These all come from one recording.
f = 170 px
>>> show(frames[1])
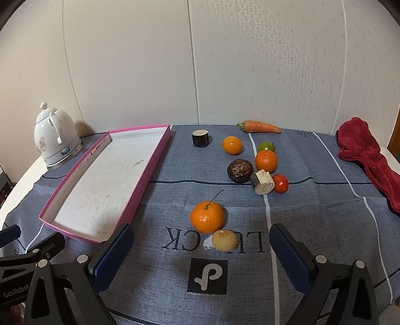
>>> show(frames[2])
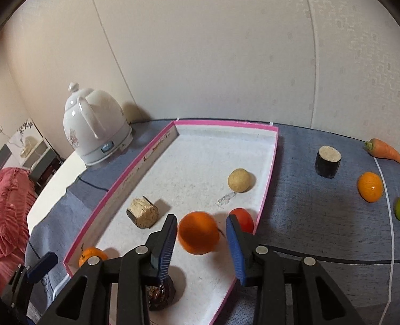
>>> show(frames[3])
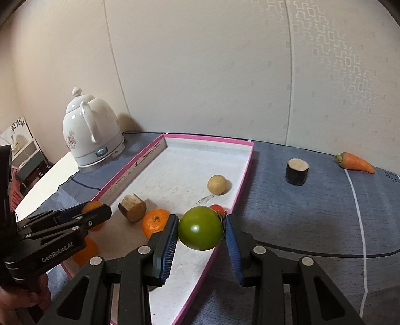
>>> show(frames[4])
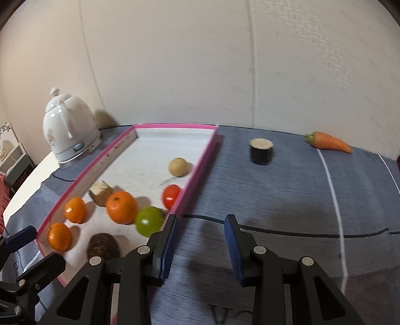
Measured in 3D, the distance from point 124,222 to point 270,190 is 178 mm.
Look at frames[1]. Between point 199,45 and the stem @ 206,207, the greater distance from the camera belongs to point 199,45.
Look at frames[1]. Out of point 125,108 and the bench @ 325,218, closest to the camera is the bench @ 325,218.
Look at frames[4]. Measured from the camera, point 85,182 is 229 mm away.
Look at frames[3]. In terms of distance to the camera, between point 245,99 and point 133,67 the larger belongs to point 133,67.
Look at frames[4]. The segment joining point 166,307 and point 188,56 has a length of 357 mm.
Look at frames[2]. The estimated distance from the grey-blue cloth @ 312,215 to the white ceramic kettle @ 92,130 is 334 mm.
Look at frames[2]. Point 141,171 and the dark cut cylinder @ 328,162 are 262 mm apart.
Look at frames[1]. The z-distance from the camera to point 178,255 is 166 mm.
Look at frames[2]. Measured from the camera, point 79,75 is 373 mm away.
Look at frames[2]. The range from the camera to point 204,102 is 302 mm.
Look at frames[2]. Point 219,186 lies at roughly 198 mm from the camera.
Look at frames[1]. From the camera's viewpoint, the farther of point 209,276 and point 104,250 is point 209,276.
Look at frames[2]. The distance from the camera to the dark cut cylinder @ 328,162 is 150 mm.
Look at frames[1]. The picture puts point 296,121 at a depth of 373 mm.
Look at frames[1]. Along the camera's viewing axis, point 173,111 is 410 mm out.
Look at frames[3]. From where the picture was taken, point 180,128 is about 377 mm away.
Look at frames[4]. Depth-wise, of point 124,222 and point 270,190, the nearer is point 124,222.
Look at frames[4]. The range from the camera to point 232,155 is 250 mm.
